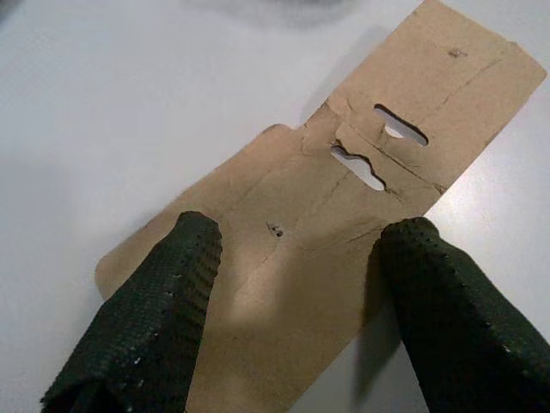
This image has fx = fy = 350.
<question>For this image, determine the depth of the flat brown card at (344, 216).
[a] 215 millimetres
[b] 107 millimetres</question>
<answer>b</answer>
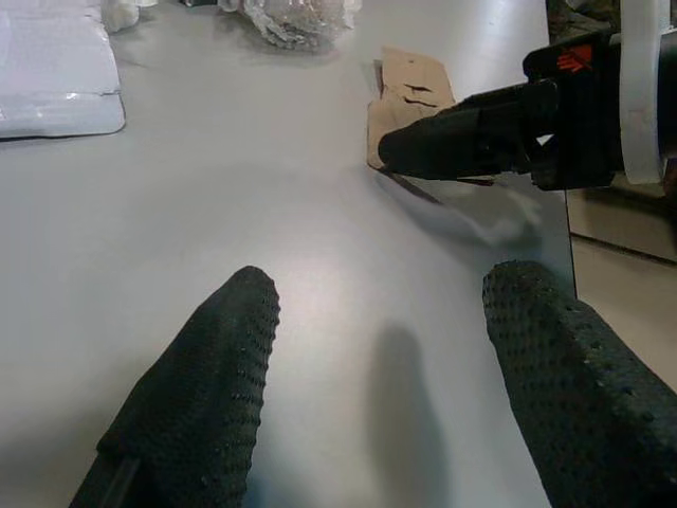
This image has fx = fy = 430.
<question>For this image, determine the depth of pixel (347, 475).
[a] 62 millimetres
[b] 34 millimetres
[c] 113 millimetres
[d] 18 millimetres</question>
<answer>c</answer>
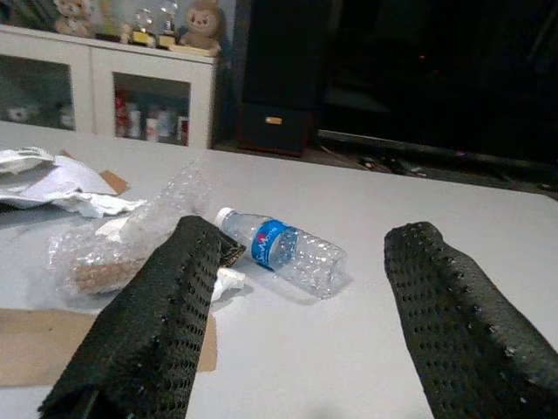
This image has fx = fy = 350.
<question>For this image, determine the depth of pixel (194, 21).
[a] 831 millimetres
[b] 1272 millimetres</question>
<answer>b</answer>
